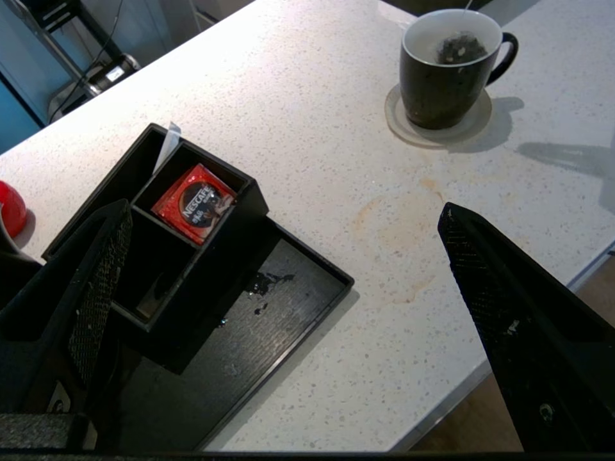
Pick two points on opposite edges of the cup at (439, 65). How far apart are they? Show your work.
Actual size ≈ 9.0 cm
Edges: (399, 51), (486, 83)
Size in pixels = √((486 - 399)² + (83 - 51)²) = 93 px
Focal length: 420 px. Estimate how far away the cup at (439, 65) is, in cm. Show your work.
Depth = focal length · actual size / size in pixels = 420 · 9.0 / 93 = 40.6 cm
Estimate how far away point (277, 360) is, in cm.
36.4
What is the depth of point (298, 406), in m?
0.352
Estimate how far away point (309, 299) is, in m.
0.392
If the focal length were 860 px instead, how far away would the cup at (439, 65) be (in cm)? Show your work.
Depth = focal length · actual size / size in pixels = 860 · 9.0 / 93 = 83.2 cm
